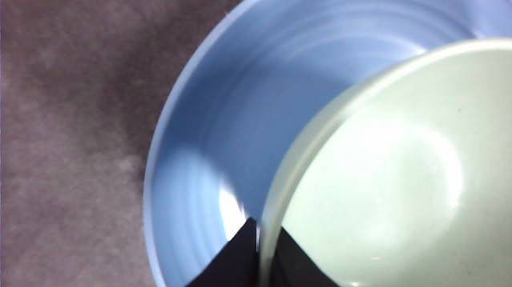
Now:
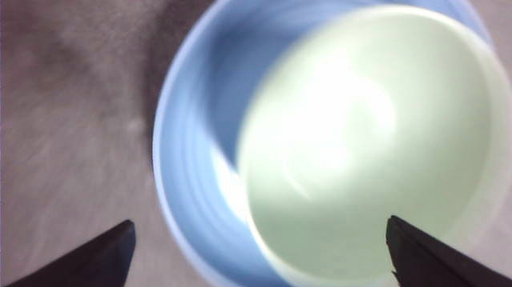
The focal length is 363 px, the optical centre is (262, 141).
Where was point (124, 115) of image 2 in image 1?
[116, 151]
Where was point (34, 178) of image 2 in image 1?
[6, 227]
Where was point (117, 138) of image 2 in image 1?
[106, 179]
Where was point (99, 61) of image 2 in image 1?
[87, 86]
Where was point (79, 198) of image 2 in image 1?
[59, 252]
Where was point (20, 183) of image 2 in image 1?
out of view
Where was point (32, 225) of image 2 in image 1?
[3, 282]
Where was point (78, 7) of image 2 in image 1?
[64, 22]
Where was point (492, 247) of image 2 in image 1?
out of view
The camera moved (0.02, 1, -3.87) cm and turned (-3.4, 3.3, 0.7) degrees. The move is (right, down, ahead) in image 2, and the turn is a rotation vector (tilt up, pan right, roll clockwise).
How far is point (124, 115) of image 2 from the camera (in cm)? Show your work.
In image 1: (116, 151)
Lens distortion: small
Without the rotation = (116, 151) rotated by (3.4, -3.3, -0.7) degrees = (91, 131)
Parallax in x = 91 - 124 = -33 px
Pixels from centre = 91 - 262 = -171 px
Depth = (focal length × move right - pixels from centre × move ahead) / parallax = (363 × 0.02 - (-171) × (-3.87)) / (-33) = (7.26 - 661.77) / (-33) = -654.51 / (-33) = 19.8 cm
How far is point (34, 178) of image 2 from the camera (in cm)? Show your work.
In image 1: (6, 227)
Lens distortion: small
Without the rotation = (6, 227) rotated by (3.4, -3.3, -0.7) degrees = (-22, 211)
Parallax in x = -22 - 34 = -56 px
Pixels from centre = -22 - 262 = -284 px
Depth = (focal length × move right - pixels from centre × move ahead) / parallax = (363 × 0.02 - (-284) × (-3.87)) / (-56) = (7.26 - 1099.08) / (-56) = -1091.82 / (-56) = 19.5 cm
